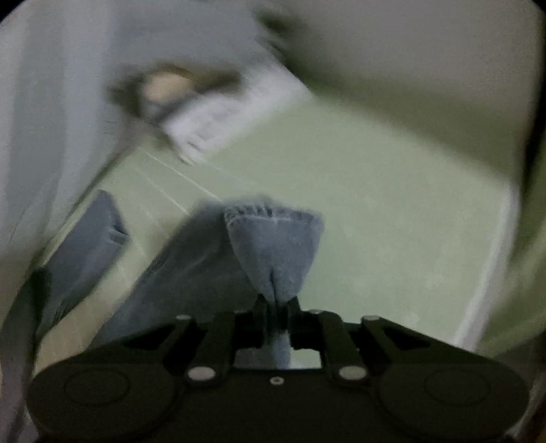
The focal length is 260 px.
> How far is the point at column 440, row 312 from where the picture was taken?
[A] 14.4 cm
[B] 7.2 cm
[A] 14.4 cm
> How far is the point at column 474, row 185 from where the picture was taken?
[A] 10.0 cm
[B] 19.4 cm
[B] 19.4 cm
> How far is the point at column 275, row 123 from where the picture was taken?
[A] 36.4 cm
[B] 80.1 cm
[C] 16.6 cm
[A] 36.4 cm
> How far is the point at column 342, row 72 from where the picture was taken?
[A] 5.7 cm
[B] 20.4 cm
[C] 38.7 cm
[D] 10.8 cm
[C] 38.7 cm
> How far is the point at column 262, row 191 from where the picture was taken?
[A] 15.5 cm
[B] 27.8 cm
[B] 27.8 cm
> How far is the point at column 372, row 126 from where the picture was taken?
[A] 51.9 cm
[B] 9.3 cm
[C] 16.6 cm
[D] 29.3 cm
[D] 29.3 cm
